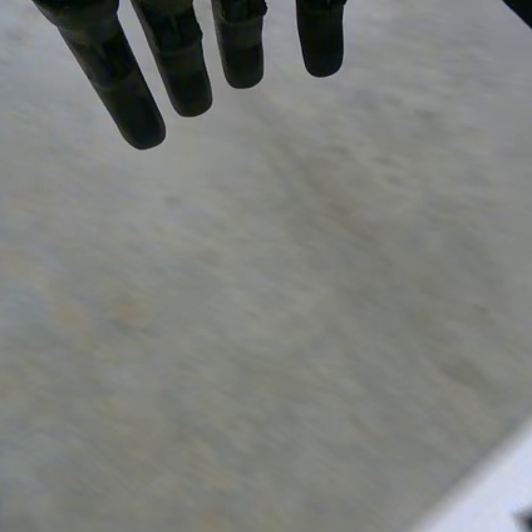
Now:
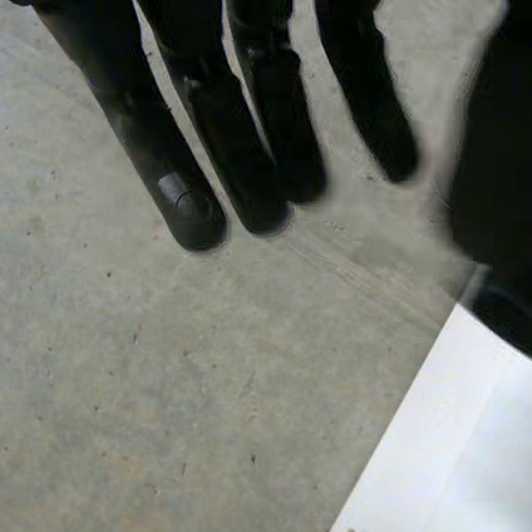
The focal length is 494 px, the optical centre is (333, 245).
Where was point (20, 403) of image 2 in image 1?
[154, 393]
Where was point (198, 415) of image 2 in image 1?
[282, 455]
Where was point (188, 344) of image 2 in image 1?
[293, 393]
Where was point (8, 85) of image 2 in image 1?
[228, 141]
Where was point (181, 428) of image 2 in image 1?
[265, 460]
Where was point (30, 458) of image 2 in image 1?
[147, 439]
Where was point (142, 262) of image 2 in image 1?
[280, 315]
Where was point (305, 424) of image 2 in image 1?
[362, 494]
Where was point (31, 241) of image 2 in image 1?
[205, 268]
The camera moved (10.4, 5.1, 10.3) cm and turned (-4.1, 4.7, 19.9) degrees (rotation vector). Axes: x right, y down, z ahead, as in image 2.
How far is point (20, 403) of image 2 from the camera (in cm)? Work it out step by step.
Same point in image 1: (154, 393)
Lens distortion: small
With the camera's turn undone = (154, 393) rotated by (4.1, -4.7, -19.9) degrees = (169, 418)
Parallax in x = 169 - 20 = 149 px
Pixels from centre = 169 - 333 = -164 px
Depth = (focal length * move right - pixels from centre * move ahead) / parallax = (494 * 10.4 - (-164) * 10.3) / 149 = (5137.6 - (-1689.2)) / 149 = 6826.8 / 149 = 45.8 cm
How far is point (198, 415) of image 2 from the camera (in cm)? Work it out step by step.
Same point in image 1: (282, 455)
Lens distortion: small
With the camera's turn undone = (282, 455) rotated by (4.1, -4.7, -19.9) degrees = (311, 428)
Parallax in x = 311 - 198 = 113 px
Pixels from centre = 311 - 333 = -22 px
Depth = (focal length * move right - pixels from centre * move ahead) / parallax = (494 * 10.4 - (-22) * 10.3) / 113 = (5137.6 - (-226.6)) / 113 = 5364.2 / 113 = 47.5 cm
